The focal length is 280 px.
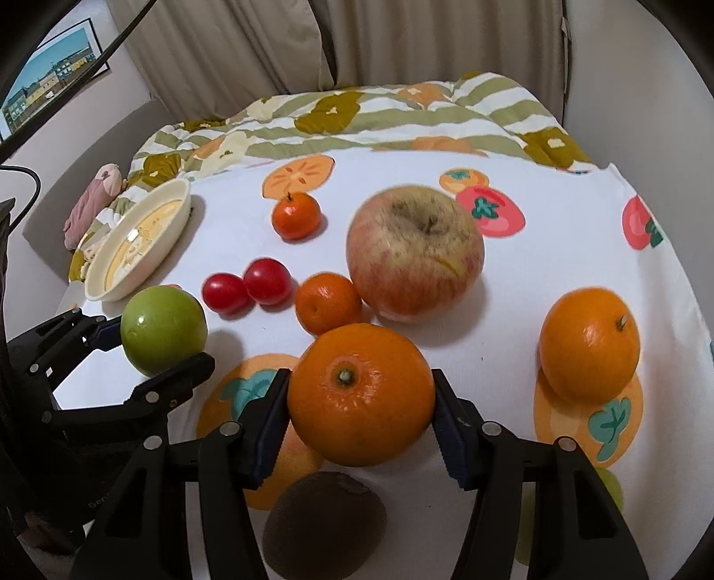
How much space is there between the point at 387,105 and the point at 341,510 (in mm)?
841

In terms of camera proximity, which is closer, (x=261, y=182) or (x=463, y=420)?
(x=463, y=420)

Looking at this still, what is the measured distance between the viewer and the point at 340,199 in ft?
0.744

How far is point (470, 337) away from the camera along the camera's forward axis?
143mm

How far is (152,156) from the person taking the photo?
0.855m

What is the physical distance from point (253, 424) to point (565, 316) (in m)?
0.136

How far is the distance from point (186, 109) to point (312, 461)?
5.987ft

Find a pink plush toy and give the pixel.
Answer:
(92, 203)

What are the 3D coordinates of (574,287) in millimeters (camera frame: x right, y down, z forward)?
(147, -12, 142)

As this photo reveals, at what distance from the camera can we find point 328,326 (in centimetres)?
13.9

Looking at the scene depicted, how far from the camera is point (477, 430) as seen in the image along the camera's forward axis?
2.91 inches

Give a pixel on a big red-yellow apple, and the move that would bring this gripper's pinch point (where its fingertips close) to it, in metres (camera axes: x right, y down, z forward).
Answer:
(415, 261), offset (0.022, -0.054, -0.023)

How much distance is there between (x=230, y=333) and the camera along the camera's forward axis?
176 millimetres

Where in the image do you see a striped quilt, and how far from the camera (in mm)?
(357, 116), 652 mm

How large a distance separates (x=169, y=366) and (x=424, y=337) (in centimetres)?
14.2

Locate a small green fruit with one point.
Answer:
[609,489]

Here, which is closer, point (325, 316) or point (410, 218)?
point (410, 218)

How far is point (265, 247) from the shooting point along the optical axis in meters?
0.214

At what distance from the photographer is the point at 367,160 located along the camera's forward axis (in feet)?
0.839

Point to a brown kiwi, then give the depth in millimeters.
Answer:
[324,524], 77 millimeters

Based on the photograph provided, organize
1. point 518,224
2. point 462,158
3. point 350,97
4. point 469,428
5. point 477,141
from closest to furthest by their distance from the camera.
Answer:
1. point 469,428
2. point 518,224
3. point 462,158
4. point 477,141
5. point 350,97

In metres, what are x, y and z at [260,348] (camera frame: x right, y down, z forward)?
(-0.061, 0.028, 0.165)
